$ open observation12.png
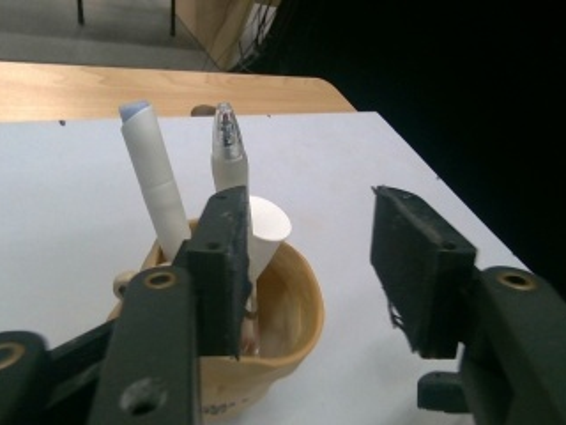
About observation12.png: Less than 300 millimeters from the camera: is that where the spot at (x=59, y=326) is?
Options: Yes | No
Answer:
Yes
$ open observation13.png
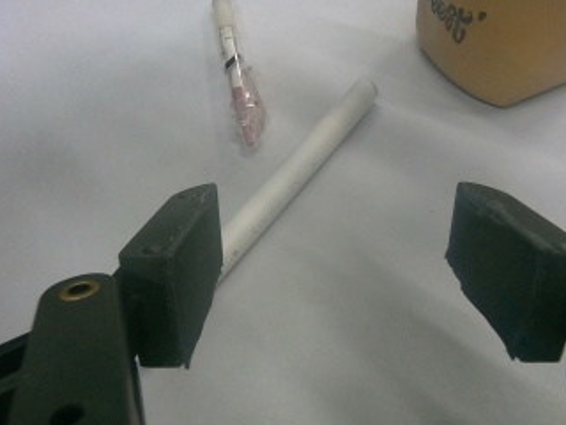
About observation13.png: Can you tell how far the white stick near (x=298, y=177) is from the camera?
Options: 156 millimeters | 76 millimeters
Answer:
156 millimeters
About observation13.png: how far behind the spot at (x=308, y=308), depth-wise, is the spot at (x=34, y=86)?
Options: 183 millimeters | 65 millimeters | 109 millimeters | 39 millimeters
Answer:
109 millimeters
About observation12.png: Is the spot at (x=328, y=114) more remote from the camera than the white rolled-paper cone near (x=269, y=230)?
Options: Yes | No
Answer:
Yes
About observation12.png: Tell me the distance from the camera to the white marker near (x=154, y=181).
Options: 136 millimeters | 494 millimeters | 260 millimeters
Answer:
136 millimeters
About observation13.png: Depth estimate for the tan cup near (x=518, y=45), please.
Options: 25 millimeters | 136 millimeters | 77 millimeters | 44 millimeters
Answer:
136 millimeters
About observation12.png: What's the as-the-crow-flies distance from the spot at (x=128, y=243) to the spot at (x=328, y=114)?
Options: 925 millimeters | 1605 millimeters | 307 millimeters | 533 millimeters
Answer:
307 millimeters
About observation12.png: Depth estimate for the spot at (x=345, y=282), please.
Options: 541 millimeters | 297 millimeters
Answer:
297 millimeters
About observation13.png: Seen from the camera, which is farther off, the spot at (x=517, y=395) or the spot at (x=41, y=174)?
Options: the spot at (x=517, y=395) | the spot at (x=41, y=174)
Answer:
the spot at (x=41, y=174)
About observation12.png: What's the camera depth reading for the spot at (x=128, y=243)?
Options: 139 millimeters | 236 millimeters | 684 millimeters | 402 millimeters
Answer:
236 millimeters
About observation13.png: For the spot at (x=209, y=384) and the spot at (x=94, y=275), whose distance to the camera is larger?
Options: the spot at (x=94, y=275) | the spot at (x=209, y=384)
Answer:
the spot at (x=209, y=384)
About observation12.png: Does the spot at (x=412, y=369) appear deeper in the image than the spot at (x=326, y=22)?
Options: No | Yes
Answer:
No
